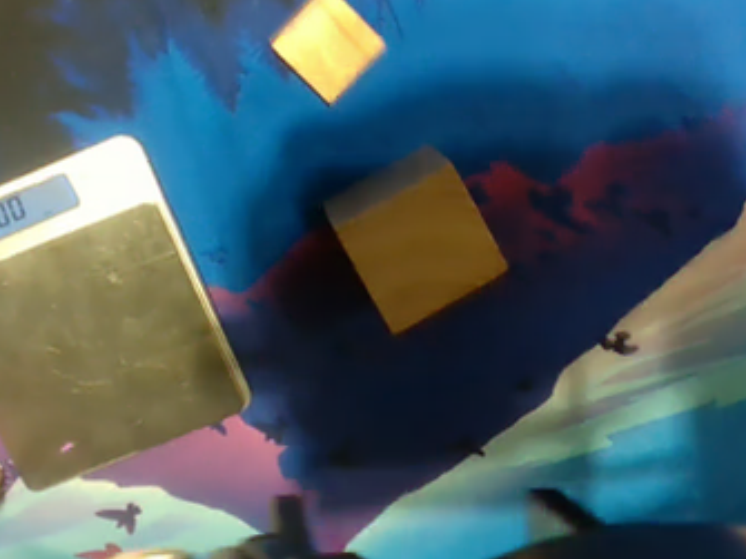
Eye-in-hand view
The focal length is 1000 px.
the tiny tan block @ column 328, row 43 physical width (centimeters) = 3.3
